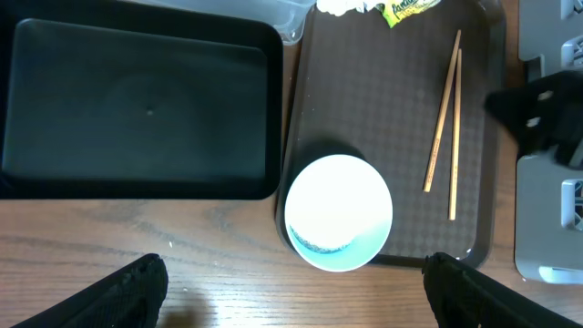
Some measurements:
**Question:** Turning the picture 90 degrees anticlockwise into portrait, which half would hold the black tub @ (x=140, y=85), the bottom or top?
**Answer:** bottom

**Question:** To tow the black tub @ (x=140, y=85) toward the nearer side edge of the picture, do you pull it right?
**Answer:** no

